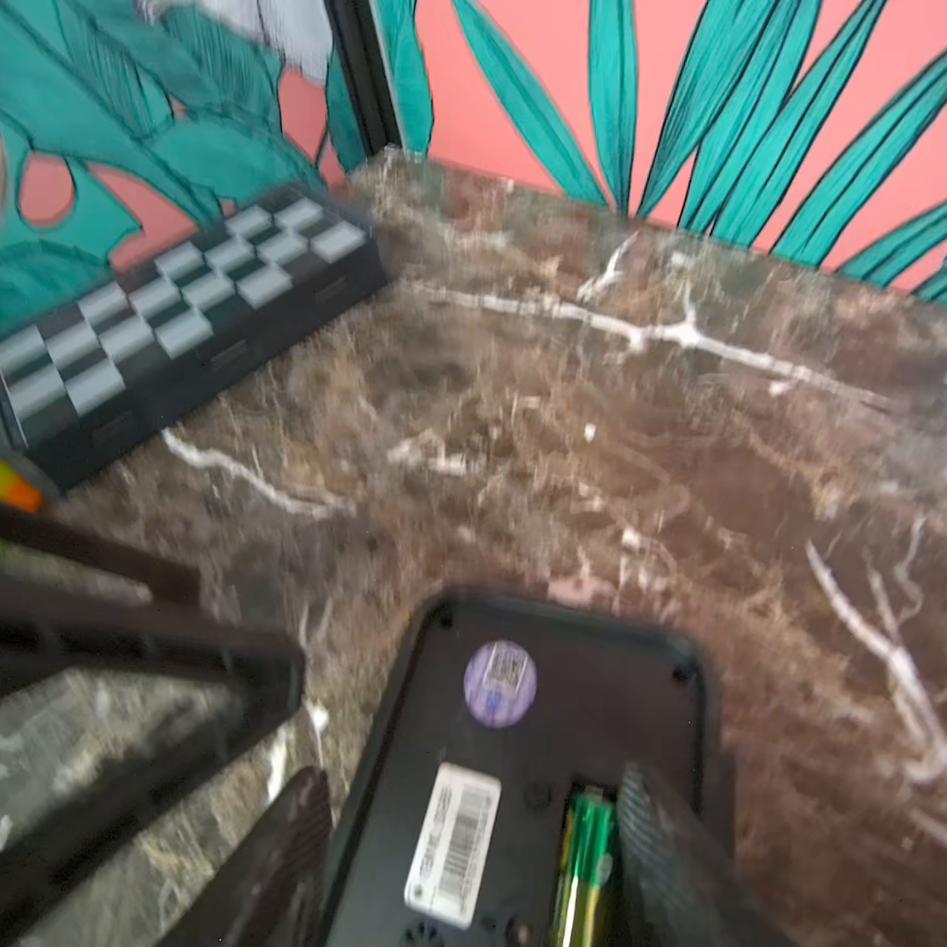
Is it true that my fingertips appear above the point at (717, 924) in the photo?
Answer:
Yes.
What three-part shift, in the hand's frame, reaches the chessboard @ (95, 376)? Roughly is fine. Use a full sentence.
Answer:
Measured from the fingertips in the gripper frame, the chessboard @ (95, 376) lies 0.22 metres to the left, 0.01 metres up and 0.23 metres forward.
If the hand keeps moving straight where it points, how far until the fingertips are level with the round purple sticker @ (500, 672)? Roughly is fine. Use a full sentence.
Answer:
The forward distance from the fingertips along the gripper's axis to the round purple sticker @ (500, 672) is 0.06 metres.
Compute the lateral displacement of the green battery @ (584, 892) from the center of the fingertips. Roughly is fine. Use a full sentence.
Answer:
The arm's lateral step to align the jaws with the green battery @ (584, 892) is 0.03 metres to the right.
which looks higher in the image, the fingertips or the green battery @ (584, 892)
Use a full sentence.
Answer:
In the image, the fingertips appear higher than the green battery @ (584, 892).
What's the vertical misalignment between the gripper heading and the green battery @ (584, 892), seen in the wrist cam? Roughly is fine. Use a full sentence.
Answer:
The up/down offset of the green battery @ (584, 892) from the tool axis, in the tool frame, is 0.06 metres down.
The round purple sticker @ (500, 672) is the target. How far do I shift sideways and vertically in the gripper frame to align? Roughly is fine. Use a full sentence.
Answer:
The in-plane displacement from the gripper axis to the round purple sticker @ (500, 672) amounts to 0.01 metres to the right and 0.04 metres down.
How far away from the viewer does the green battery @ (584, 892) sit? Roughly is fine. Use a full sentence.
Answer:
The distance from the camera to the green battery @ (584, 892) is 0.13 metres.
